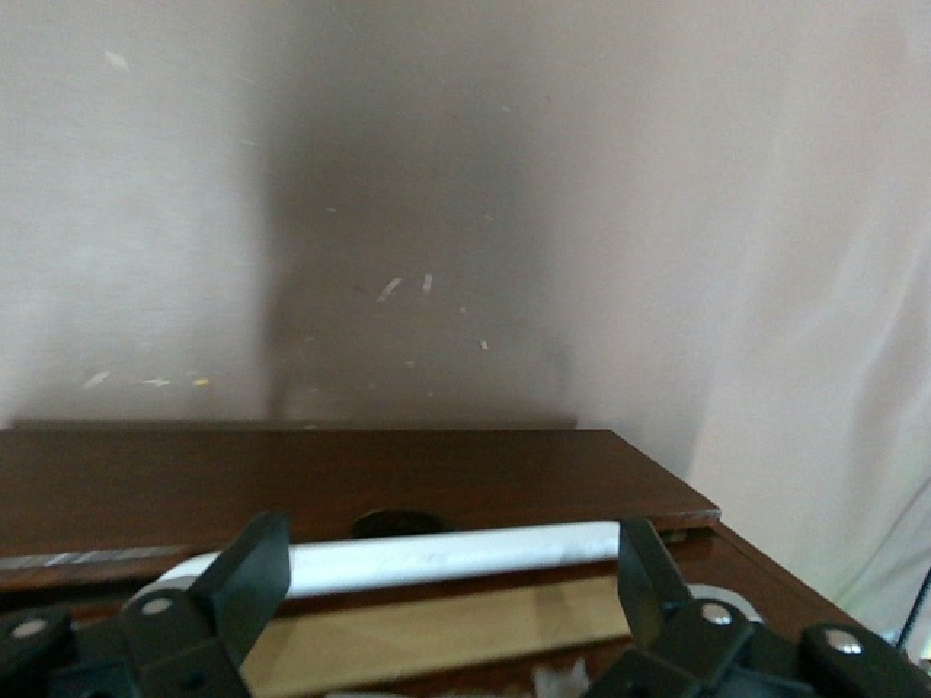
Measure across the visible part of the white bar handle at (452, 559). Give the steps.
Real size ~ 1.4 cm
Edges: (450, 532), (455, 579)
Size in the image = sqrt((455 - 450)**2 + (579 - 532)**2) = 47 px
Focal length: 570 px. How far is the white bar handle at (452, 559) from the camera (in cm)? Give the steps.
Distance = focal length * real size / size in the image = 570 * 1.4 / 47 = 17.0 cm
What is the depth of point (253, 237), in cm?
27.2
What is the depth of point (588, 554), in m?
0.200
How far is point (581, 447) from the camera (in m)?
0.330
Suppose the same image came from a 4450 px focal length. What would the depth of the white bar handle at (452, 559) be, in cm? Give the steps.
Distance = focal length * real size / size in the image = 4450 * 1.4 / 47 = 132.6 cm
